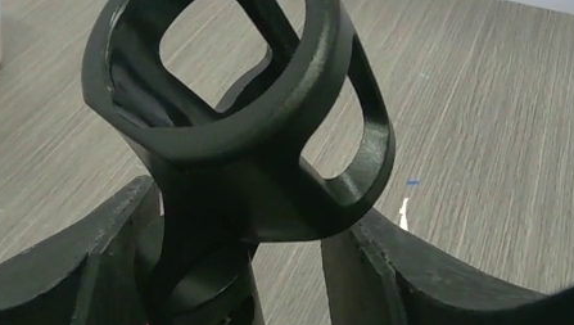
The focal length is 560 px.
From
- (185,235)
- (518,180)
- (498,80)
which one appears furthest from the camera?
(498,80)

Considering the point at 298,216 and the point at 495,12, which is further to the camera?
the point at 495,12

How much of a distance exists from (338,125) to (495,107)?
0.390 ft

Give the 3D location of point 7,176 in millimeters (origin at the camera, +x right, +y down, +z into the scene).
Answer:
(-195, 10, 373)

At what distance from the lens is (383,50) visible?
471 mm

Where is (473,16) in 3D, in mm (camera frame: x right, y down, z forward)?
(168, -133, 507)

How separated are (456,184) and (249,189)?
1.008 ft

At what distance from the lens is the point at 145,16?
9.3cm

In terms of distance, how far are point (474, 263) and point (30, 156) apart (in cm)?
30.4

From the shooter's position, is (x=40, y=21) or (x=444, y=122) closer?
(x=444, y=122)

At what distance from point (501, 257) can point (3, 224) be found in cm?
30.6

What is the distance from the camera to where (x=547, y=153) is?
0.390 metres

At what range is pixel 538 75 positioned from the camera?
0.449m

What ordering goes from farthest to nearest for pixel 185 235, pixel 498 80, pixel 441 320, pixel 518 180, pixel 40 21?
pixel 40 21
pixel 498 80
pixel 518 180
pixel 185 235
pixel 441 320

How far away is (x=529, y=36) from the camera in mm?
486

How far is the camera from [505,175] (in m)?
0.377

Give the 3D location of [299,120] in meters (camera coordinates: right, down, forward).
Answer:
(0.002, -0.006, 0.079)

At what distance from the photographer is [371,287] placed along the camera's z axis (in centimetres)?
9.0

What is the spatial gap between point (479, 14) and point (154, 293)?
0.475m

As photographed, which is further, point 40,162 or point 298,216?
point 40,162

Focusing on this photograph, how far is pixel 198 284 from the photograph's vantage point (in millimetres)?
108

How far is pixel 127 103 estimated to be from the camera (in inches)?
3.45

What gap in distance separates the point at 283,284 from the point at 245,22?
270 millimetres
